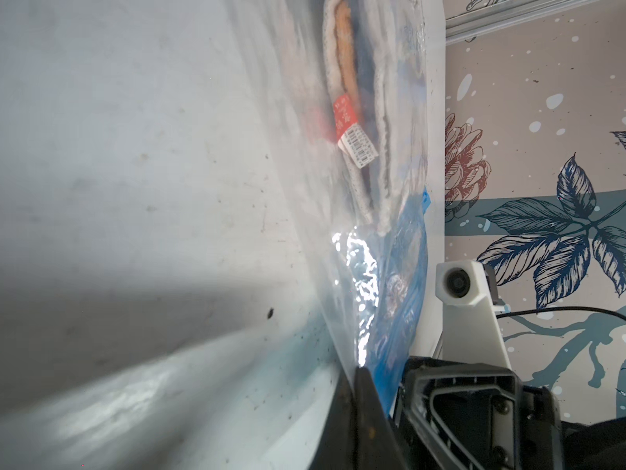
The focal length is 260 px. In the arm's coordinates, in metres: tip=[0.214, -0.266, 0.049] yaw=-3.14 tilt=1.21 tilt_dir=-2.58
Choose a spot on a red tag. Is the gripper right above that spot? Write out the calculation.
Red tag: at (345, 111)
Where the gripper would land: (275, 361)
Offset right in the picture ≈ 0.034 m
Offset up in the picture ≈ 0.111 m
Picture right, in the arm's axes = (cos(yaw), sin(yaw)) = (cos(-3.14), sin(-3.14)) = (-1.000, -0.002)
Picture up, in the arm's axes = (-sin(yaw), cos(yaw)) = (0.002, -1.000)
Move = offset right × picture right + offset up × picture up = 0.034 × (-1.000, -0.002) + 0.111 × (0.002, -1.000) = (-0.034, -0.111) m
Goal = tip + move = (0.214, -0.266) + (-0.034, -0.111) = (0.180, -0.377) m
Length of the move = √((-0.034)² + (-0.111)²) = 0.116 m
Lined up (within 0.02 m)? 0.116 ≥ 0.02, so no
